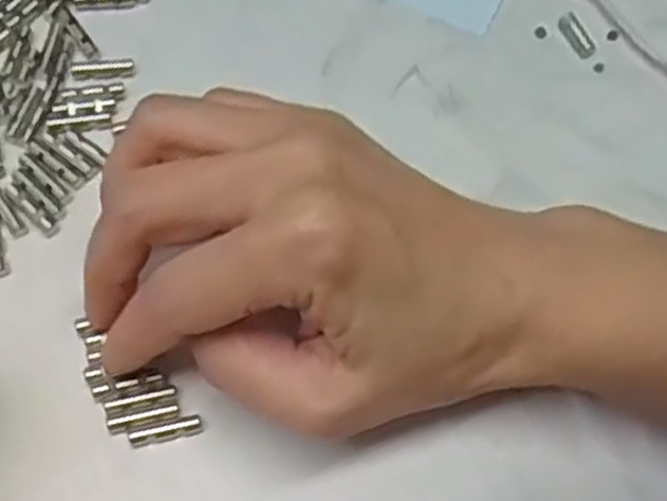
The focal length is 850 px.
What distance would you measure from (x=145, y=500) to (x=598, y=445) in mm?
125

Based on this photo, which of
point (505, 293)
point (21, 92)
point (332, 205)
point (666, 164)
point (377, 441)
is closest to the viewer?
point (332, 205)

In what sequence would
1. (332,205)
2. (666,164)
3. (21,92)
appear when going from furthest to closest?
(666,164), (21,92), (332,205)

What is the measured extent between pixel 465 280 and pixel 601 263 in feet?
0.127

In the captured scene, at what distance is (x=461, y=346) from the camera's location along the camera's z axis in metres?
0.203

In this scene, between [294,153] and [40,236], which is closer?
[294,153]

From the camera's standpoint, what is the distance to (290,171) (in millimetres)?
193

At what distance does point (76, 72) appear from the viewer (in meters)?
0.267

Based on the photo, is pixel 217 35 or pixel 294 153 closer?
pixel 294 153

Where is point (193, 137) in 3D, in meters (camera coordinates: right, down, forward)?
(-0.034, -0.027, 0.204)

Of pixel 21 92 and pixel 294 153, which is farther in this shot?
pixel 21 92

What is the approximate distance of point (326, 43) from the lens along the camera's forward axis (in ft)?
0.960

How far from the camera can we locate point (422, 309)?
0.195 metres

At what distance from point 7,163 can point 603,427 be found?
188mm

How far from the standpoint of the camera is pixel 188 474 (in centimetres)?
22.3

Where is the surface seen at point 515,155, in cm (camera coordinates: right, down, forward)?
(5.7, -3.0, 28.6)

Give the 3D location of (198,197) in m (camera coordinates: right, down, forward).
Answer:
(-0.031, -0.012, 0.195)

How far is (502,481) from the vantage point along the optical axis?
235 millimetres

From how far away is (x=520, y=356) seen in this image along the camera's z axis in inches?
8.37

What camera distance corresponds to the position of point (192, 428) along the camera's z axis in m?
0.225

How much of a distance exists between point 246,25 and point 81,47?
56mm

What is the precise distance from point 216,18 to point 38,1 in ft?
0.194

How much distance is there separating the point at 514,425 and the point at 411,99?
110mm
